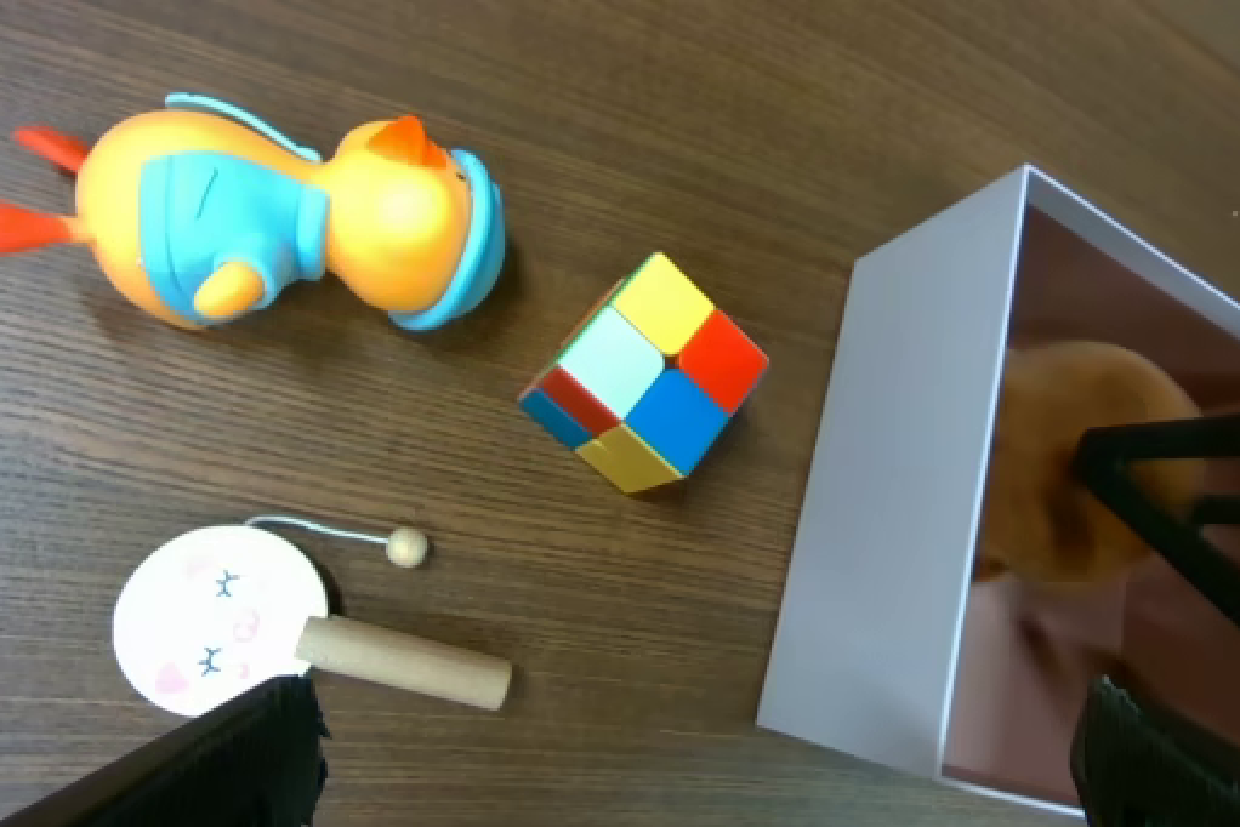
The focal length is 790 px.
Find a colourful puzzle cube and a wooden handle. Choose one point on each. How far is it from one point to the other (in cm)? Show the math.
Colourful puzzle cube: at (646, 384), depth ≈ 22.9 cm
Wooden handle: at (355, 651), depth ≈ 21.6 cm
Offset in the image plane ≈ 10.9 cm
Depth offset = 22.9 - 21.6 = 1.3 cm
Total distance = √(offset in the image plane² + depth offset²) = √(10.9² + 1.3²) = 11.0 cm
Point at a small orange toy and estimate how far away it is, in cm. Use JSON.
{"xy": [217, 217], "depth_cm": 18.6}
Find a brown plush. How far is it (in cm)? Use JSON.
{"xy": [1078, 386], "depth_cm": 27.3}
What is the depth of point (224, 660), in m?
0.208
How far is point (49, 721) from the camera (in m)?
0.197
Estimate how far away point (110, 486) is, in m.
0.210
